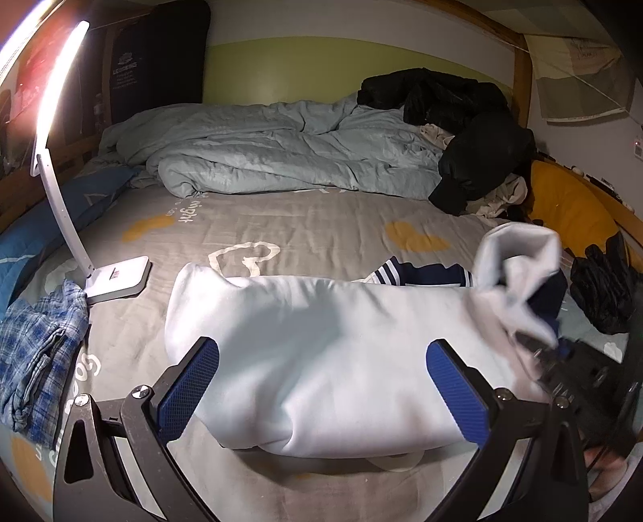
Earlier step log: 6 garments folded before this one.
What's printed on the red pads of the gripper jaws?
The pads are blue, not red, and no print is visible.
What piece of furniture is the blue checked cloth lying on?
Bed
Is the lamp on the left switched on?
Yes, the lamp is lit.
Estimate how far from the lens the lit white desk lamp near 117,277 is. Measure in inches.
11.5 inches.
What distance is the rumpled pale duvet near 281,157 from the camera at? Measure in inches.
25.6 inches.
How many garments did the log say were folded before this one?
The log said 6 garments were folded before this one.
